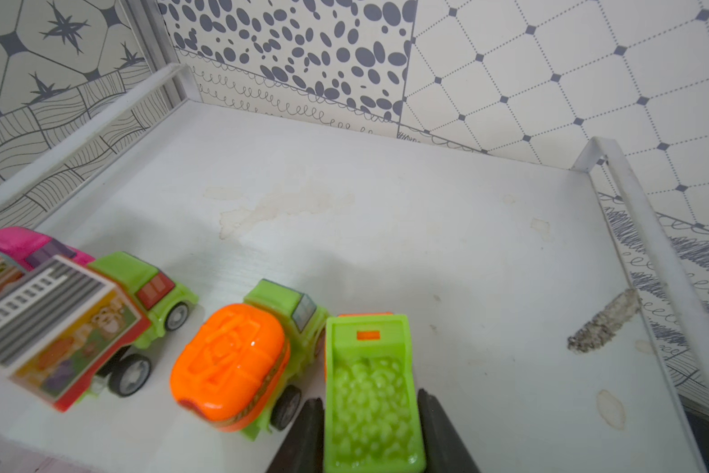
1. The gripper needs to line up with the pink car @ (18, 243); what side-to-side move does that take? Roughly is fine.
Close to 12cm left.
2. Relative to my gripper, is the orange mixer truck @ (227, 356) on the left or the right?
From what I can see, left.
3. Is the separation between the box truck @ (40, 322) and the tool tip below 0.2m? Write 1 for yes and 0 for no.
1
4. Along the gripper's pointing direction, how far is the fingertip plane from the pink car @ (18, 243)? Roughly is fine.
Roughly 3cm.
